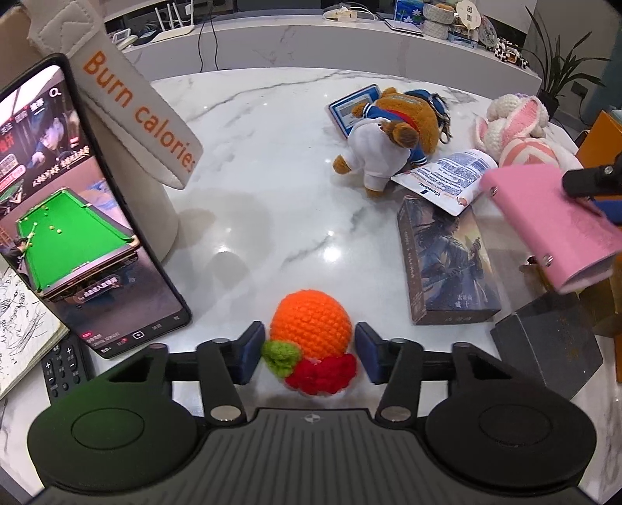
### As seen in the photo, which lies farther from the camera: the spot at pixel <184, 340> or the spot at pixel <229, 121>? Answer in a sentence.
Comparing the spot at pixel <229, 121> and the spot at pixel <184, 340>, the more distant object is the spot at pixel <229, 121>.

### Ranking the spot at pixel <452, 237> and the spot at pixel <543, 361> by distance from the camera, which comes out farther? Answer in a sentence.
Measured from the camera, the farther of the spot at pixel <452, 237> and the spot at pixel <543, 361> is the spot at pixel <452, 237>.

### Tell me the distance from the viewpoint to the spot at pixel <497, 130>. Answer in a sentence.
Along the camera's viewing axis, the spot at pixel <497, 130> is 230 millimetres out.

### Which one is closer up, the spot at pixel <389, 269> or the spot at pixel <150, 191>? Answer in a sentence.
Between the spot at pixel <389, 269> and the spot at pixel <150, 191>, the one that comes first in depth is the spot at pixel <150, 191>.

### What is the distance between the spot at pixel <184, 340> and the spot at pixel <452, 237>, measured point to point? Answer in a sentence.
A string stretched from the spot at pixel <184, 340> to the spot at pixel <452, 237> would measure 183 millimetres.

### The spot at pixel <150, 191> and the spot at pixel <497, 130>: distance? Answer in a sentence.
Between the spot at pixel <150, 191> and the spot at pixel <497, 130>, the distance is 311 millimetres.

